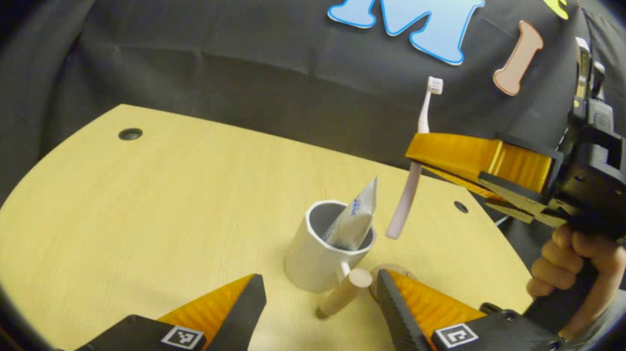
Estimate the real-world distance between the white cup near (323, 258) and pixel (132, 270). Answer in mm. Roughly is fine. Number only.
Answer:
227
What's the straight distance from pixel (167, 239) over to pixel (412, 321) (mm)? Roughly is fine. Number only.
Answer:
292
Which sits closer to the camera, pixel (126, 129) or the white cup near (323, 258), in this frame?
Answer:
white cup near (323, 258)
In this picture, how far from the camera is pixel (200, 273) (mm)? Roughly is fine. Number only.
Answer:
235
Give me the depth of pixel (412, 321). Answer in mm. Roughly is fine. Number only.
Answer:
79
